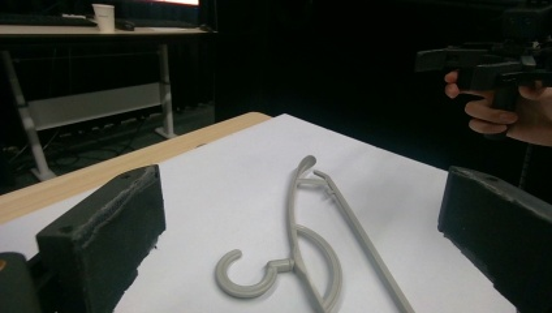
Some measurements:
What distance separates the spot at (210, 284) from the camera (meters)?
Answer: approx. 0.29 meters
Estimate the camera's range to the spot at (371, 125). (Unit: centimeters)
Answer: approx. 111 centimeters
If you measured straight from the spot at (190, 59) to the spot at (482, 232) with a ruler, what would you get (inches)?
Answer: approx. 103 inches
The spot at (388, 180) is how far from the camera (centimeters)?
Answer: approx. 51 centimeters
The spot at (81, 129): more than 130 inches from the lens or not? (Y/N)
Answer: N
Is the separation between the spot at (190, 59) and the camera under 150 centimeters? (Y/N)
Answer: N
